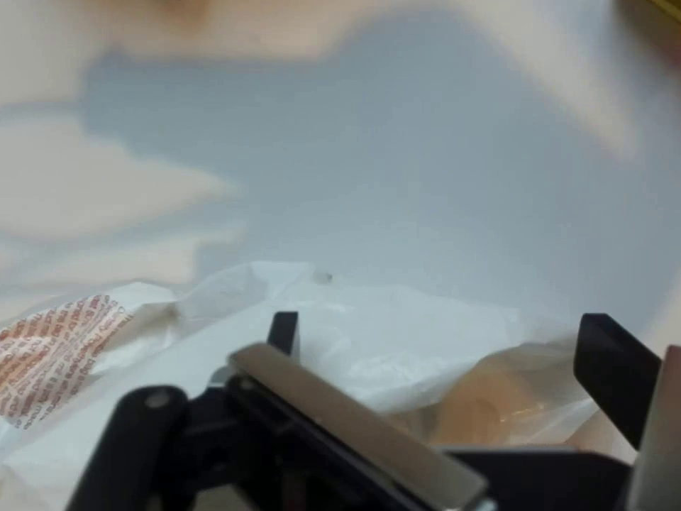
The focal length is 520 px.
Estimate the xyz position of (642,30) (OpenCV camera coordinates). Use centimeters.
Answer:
(14.5, -10.8, 25.1)

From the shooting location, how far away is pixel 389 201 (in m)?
0.265

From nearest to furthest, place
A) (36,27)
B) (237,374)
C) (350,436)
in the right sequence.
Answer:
1. (350,436)
2. (237,374)
3. (36,27)

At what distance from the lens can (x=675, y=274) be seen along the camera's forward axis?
0.284 meters

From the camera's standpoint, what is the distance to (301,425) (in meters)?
0.090

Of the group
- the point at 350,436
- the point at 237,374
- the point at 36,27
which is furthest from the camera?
the point at 36,27

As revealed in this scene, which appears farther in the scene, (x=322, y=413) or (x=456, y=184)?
(x=456, y=184)

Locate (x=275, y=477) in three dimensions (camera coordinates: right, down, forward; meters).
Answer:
(-0.014, 0.047, 0.110)

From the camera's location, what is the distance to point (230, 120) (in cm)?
25.1

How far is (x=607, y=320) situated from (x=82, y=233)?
0.776 feet

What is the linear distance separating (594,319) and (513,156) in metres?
0.128

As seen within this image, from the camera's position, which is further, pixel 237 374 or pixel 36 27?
pixel 36 27

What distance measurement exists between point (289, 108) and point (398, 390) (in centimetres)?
15.2

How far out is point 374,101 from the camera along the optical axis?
0.252 m

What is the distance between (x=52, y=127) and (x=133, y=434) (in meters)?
0.208

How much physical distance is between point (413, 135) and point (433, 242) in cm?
5.6

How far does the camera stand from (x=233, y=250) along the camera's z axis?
0.268 meters

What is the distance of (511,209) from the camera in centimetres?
27.0

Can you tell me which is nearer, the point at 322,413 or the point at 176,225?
the point at 322,413

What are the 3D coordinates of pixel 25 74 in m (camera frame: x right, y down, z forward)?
(-0.145, -0.084, 0.241)

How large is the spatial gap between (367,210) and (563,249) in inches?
4.24

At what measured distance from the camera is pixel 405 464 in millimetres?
80

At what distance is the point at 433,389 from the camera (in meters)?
0.159
